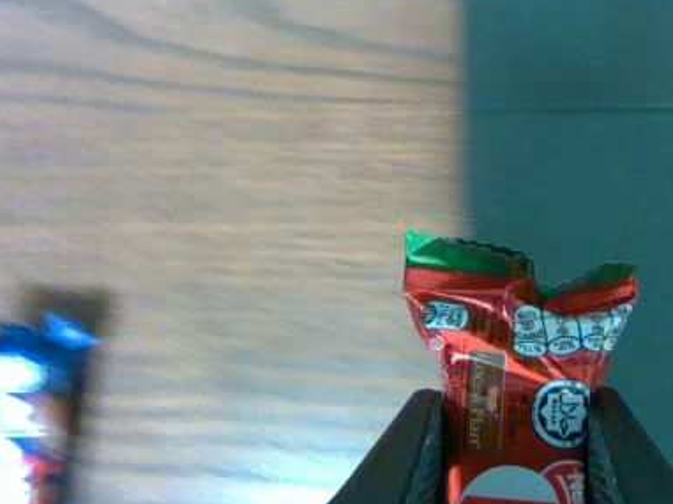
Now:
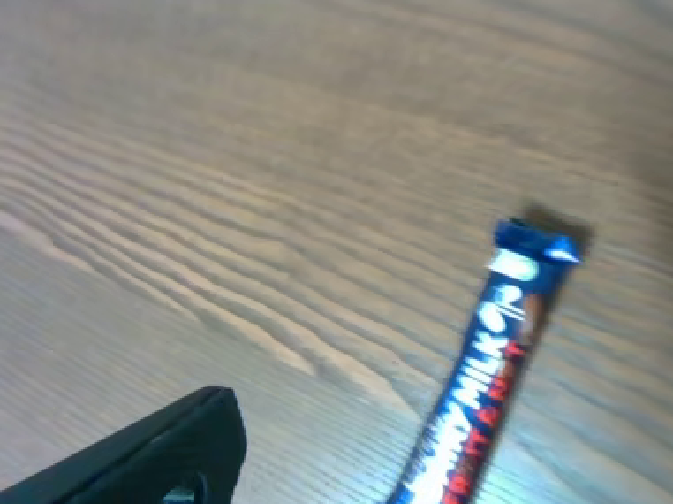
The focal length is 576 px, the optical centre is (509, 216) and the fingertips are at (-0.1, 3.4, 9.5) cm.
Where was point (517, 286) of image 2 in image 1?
[21, 399]
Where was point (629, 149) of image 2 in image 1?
[124, 190]
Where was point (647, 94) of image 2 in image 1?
[127, 127]
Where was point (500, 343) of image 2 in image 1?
[22, 472]
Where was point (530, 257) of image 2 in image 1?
[30, 354]
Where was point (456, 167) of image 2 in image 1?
out of view
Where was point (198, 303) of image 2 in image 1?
out of view
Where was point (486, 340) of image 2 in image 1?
out of view
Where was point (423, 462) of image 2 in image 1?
out of view
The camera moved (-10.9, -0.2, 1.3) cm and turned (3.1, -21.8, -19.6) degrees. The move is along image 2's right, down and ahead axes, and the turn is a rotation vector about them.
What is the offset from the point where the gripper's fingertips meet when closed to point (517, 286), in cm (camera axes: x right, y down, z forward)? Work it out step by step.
Same point in image 1: (21, 399)
Lens distortion: small
Corrected for the turn = (21, 399) rotated by (-3.1, 21.8, 19.6) degrees = (282, 283)
Parallax in x = 282 - 517 = -235 px
Pixels from centre = 282 - 509 = -227 px
Depth = (focal length · move right - pixels from centre · move ahead) / parallax = (576 · (-10.9) - (-227) · 1.3) / (-235) = (-6278.4 - (-295.1)) / (-235) = -5983.3 / (-235) = 25.5 cm
Right of the camera = (x - centre x) · depth / focal length = (517 - 509) · 25.5 / 576 = 0.4 cm
Down from the camera = (y - centre y) · depth / focal length = (286 - 216) · 25.5 / 576 = 3.1 cm
From the fingertips = (right, down, depth) - fingertips = (0.4, 3.1, 25.5) - (-0.1, 3.4, 9.5) = (0.5, -0.3, 16.0) cm
If I closed now, would that point be between the fingertips? no
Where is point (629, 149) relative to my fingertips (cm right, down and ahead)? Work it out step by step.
Same point in image 1: (124, 190)
Lens distortion: small
Corrected for the turn = (124, 190) rotated by (-3.1, 21.8, 19.6) degrees = (405, 148)
Parallax in x = 405 - 629 = -224 px
Pixels from centre = 405 - 509 = -104 px
Depth = (focal length · move right - pixels from centre · move ahead) / parallax = (576 · (-10.9) - (-104) · 1.3) / (-224) = (-6278.4 - (-135.2)) / (-224) = -6143.2 / (-224) = 27.4 cm
Right of the camera = (x - centre x) · depth / focal length = (629 - 509) · 27.4 / 576 = 5.7 cm
Down from the camera = (y - centre y) · depth / focal length = (149 - 216) · 27.4 / 576 = -3.2 cm
From the fingertips = (right, down, depth) - fingertips = (5.7, -3.2, 27.4) - (-0.1, 3.4, 9.5) = (5.8, -6.6, 17.9) cm
If I closed now, would that point be between the fingertips? no
